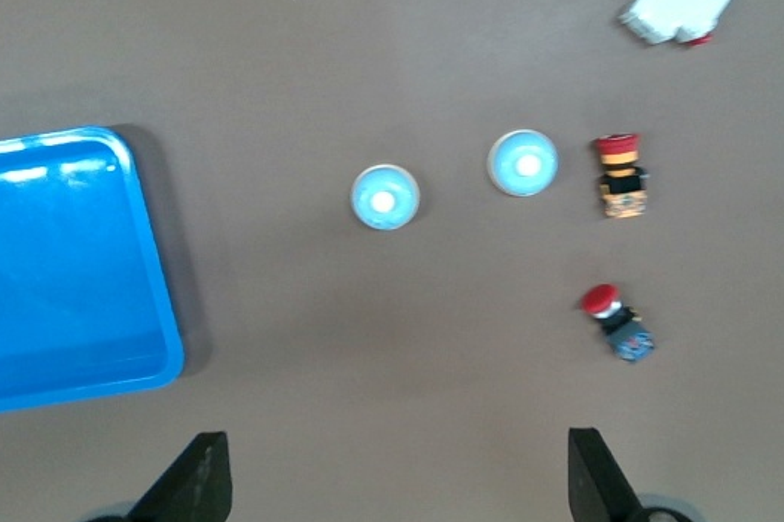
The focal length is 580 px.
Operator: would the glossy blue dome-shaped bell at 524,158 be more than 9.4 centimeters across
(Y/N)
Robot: N.
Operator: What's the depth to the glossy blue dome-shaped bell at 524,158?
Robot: 52.7 centimeters.
